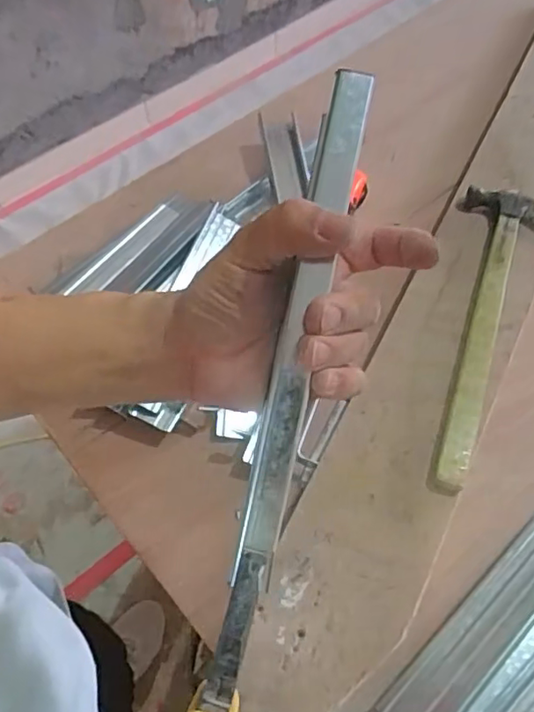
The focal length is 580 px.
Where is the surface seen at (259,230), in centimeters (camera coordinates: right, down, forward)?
(-0.4, -5.6, 26.0)

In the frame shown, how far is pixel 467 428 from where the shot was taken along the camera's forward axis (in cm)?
53.0

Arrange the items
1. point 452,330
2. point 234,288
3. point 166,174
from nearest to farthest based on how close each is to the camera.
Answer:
point 234,288 → point 452,330 → point 166,174

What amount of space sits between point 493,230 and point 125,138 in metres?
1.54

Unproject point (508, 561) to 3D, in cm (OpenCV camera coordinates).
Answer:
(21.1, 18.0, 50.1)

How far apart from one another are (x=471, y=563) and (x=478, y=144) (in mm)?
560

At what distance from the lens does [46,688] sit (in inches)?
11.31

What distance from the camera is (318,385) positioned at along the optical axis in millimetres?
258

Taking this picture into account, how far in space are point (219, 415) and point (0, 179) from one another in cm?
150.4

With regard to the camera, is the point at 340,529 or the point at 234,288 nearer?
the point at 234,288

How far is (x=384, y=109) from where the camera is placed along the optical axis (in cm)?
88.4

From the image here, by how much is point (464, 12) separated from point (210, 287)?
3.305 ft

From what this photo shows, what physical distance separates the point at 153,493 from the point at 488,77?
0.78m

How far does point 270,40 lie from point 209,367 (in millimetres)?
2235

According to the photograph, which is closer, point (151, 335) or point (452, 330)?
point (151, 335)

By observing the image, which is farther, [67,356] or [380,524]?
[380,524]

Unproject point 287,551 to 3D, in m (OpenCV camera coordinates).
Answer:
(0.017, 0.171, 0.496)

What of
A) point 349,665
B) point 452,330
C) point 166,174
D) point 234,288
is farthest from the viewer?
point 166,174

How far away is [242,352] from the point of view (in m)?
0.29

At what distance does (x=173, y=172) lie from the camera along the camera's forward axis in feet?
2.53

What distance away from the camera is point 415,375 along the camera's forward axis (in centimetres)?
58.4

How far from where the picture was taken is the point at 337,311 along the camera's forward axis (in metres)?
0.26

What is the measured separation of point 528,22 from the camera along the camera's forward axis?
3.140ft
